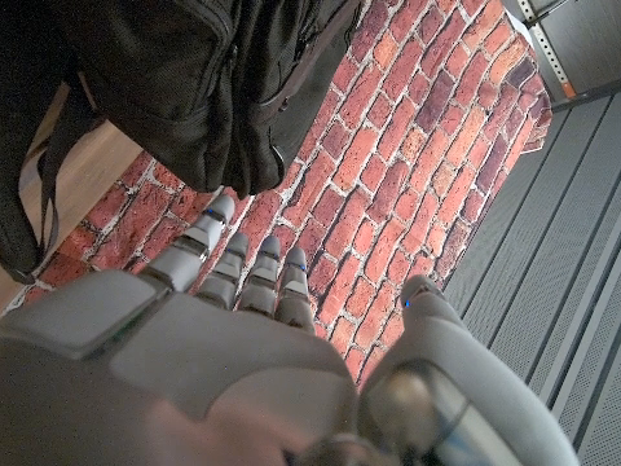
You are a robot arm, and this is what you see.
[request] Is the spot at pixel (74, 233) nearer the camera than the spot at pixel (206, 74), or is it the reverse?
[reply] the spot at pixel (206, 74)
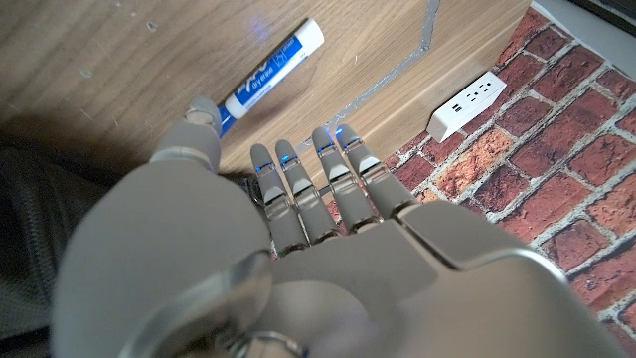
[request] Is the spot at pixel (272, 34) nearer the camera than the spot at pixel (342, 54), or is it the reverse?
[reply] the spot at pixel (272, 34)
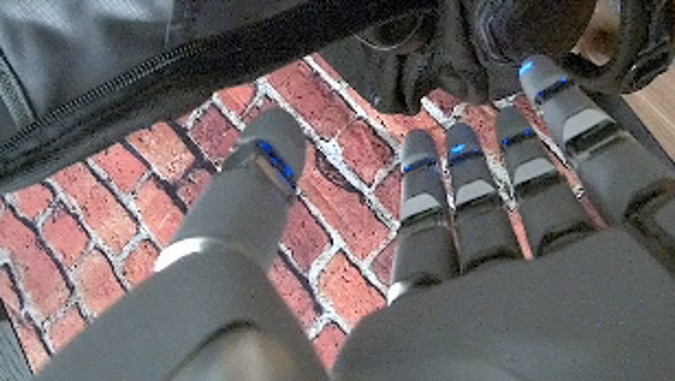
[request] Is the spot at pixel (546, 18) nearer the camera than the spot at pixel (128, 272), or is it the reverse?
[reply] the spot at pixel (546, 18)
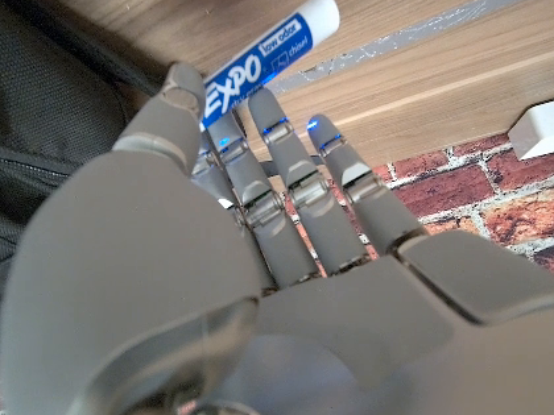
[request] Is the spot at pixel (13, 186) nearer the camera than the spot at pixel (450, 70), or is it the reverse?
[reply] the spot at pixel (13, 186)
